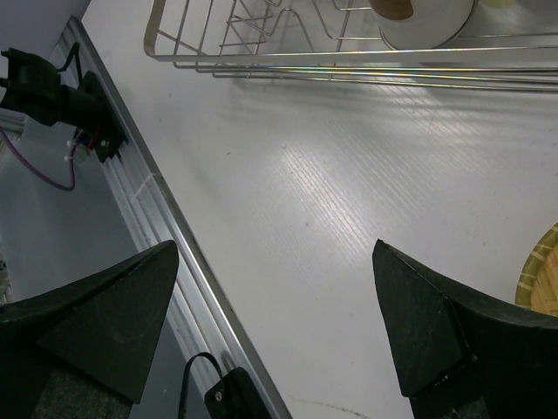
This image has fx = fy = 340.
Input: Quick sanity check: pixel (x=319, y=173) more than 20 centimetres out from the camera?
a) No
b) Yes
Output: b) Yes
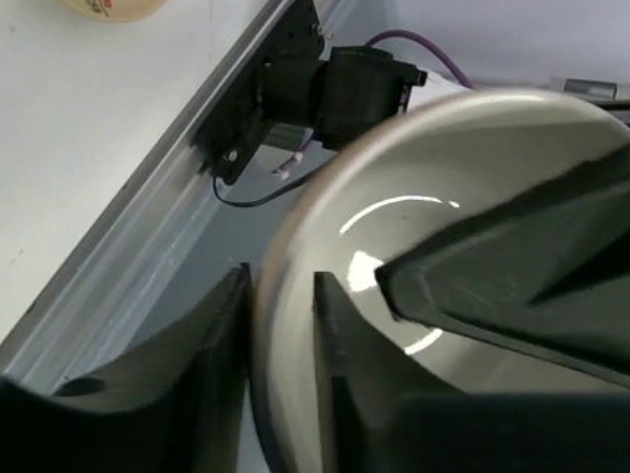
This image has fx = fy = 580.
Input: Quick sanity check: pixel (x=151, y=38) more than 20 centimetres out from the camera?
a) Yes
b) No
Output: a) Yes
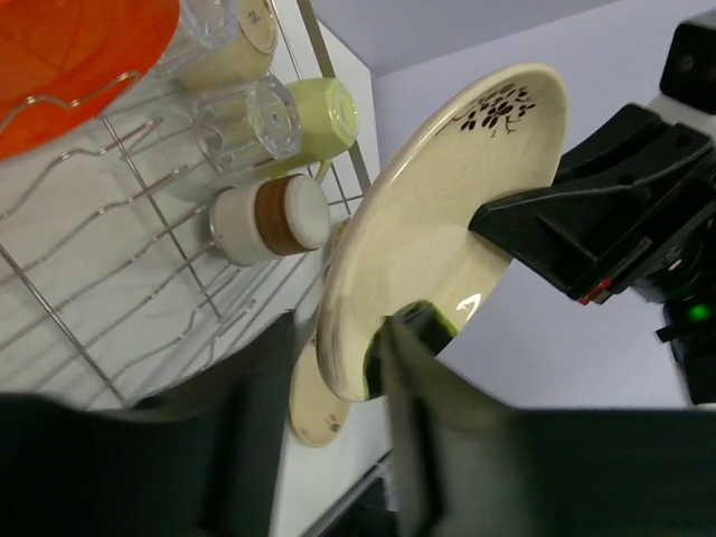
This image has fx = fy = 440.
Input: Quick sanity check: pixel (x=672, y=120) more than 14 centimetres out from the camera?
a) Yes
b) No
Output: a) Yes
